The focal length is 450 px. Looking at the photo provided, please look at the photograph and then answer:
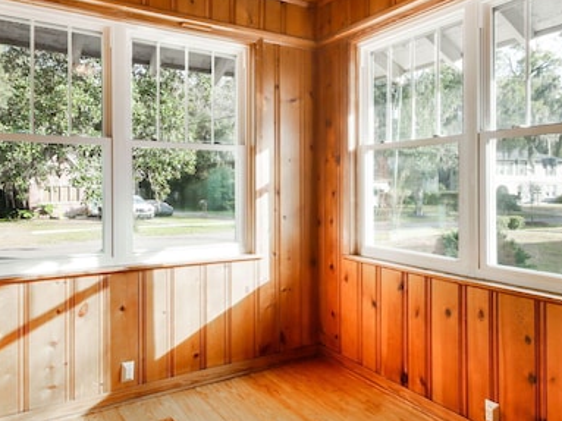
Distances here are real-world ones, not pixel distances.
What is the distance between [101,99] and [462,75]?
6.99 feet

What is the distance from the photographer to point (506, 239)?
2366 millimetres

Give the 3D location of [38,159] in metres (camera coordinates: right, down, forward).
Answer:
(-1.39, -0.30, 2.57)

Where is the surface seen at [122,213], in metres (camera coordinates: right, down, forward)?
(-0.98, 0.01, 2.80)

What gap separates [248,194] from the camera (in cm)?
328

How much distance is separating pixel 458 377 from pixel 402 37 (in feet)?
6.81

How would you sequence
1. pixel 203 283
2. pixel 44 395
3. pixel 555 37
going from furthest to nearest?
pixel 203 283, pixel 44 395, pixel 555 37

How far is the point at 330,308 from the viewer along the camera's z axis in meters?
3.46

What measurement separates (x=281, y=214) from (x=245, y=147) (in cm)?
57

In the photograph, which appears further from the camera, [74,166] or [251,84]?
[251,84]

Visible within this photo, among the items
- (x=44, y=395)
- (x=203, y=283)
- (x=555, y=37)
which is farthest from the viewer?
(x=203, y=283)

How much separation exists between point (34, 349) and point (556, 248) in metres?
2.75

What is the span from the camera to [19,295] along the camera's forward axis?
2478 mm

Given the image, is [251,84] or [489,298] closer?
[489,298]

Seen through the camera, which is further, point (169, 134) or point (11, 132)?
point (169, 134)

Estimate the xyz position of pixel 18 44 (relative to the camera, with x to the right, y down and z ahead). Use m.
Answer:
(-1.48, -0.94, 2.50)

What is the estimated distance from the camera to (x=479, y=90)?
2402 millimetres

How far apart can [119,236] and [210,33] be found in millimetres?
1481

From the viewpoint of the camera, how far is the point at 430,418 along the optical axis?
8.57ft

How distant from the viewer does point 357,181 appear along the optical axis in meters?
3.23

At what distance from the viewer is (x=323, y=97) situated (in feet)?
11.3

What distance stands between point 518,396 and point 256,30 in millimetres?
2723

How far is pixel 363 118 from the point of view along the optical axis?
3.21 metres
